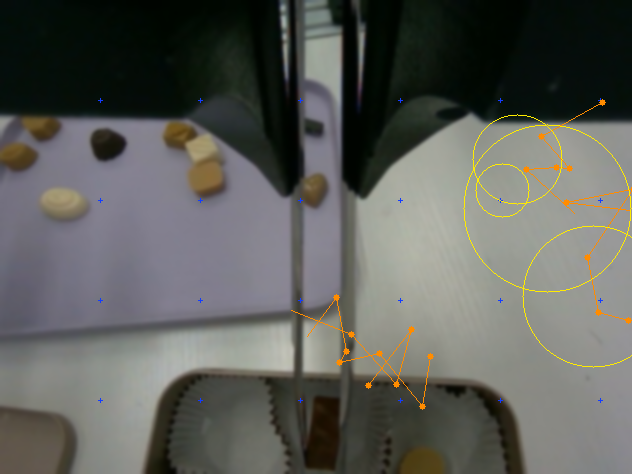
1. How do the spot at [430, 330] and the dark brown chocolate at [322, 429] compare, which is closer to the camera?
dark brown chocolate at [322, 429]
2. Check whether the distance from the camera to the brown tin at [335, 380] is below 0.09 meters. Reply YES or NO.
NO
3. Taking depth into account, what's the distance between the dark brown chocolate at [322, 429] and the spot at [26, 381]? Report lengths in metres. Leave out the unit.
0.218
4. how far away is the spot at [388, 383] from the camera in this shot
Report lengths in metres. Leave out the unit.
0.228
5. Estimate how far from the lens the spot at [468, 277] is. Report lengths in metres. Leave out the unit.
0.282
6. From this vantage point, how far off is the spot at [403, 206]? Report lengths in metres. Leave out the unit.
0.311
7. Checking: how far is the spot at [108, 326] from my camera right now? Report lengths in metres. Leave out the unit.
0.276
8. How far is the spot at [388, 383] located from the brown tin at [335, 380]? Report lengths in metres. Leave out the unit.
0.037
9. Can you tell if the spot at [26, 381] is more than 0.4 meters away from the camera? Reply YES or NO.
NO
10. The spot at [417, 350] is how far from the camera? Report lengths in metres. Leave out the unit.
0.261
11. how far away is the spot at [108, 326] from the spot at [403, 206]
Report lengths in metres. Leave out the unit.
0.239
